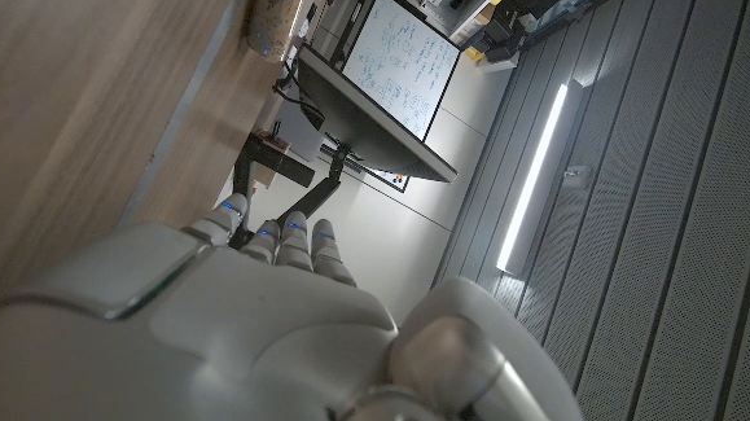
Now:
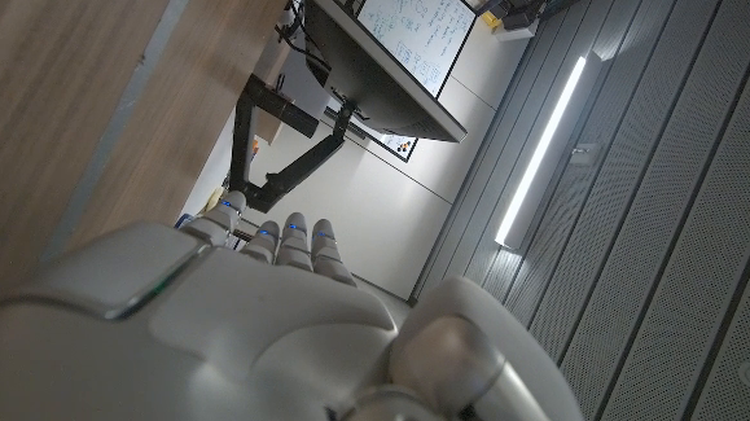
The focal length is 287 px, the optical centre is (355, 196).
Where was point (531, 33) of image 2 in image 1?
[513, 64]
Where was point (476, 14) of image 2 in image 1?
[459, 50]
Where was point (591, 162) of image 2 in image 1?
[583, 184]
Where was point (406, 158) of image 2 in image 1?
[402, 189]
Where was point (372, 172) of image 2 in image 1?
[370, 204]
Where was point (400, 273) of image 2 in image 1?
[405, 301]
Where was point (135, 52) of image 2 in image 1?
[144, 152]
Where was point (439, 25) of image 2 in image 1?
[426, 62]
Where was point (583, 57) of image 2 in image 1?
[564, 84]
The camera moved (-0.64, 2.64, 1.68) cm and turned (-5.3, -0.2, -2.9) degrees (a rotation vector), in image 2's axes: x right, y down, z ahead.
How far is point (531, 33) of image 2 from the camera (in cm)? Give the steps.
Same point in image 1: (513, 64)
Lens distortion: small, but non-square pixels can throw off triangulation
Depth ≈ 226.1 cm
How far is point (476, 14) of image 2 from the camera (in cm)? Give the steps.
Same point in image 1: (459, 50)
Lens distortion: small, but non-square pixels can throw off triangulation
Depth ≈ 219.9 cm
